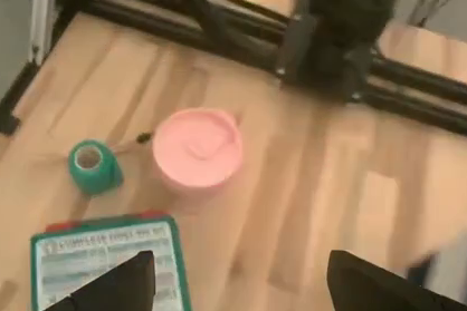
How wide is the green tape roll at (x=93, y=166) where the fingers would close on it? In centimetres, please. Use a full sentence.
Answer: The breadth of the green tape roll at (x=93, y=166) is about 5.1 cm.
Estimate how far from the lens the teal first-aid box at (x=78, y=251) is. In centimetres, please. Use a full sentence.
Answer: The teal first-aid box at (x=78, y=251) sits 35.4 cm from the camera.
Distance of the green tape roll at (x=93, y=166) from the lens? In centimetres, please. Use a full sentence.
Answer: The range from the camera to the green tape roll at (x=93, y=166) is 40.7 cm.
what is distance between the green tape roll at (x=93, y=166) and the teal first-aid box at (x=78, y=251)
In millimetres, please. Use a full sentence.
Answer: The direct distance between the green tape roll at (x=93, y=166) and the teal first-aid box at (x=78, y=251) works out to 103 mm.
